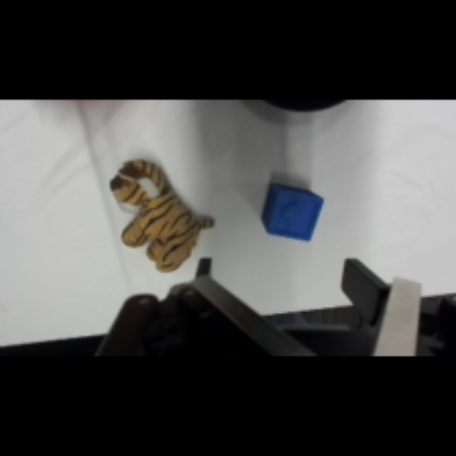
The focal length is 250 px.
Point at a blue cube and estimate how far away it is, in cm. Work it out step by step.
Pixel: (292, 210)
Endpoints: (285, 237), (297, 188)
Size in the image = √((297 - 285)² + (237 - 188)²) = 50 px
True size ≈ 6.0 cm
Depth = focal length × true size / size in the image = 250 × 6.0 / 50 = 30.0 cm
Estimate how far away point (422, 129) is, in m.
0.313
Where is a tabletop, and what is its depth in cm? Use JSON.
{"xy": [62, 255], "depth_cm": 35.0}
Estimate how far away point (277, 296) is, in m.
0.381
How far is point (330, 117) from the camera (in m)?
0.305
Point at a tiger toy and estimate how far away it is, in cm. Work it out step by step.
Pixel: (157, 218)
Endpoints: (114, 178), (190, 251)
Size in the image = √((190 - 114)² + (251 - 178)²) = 105 px
True size ≈ 12.0 cm
Depth = focal length × true size / size in the image = 250 × 12.0 / 105 = 28.6 cm
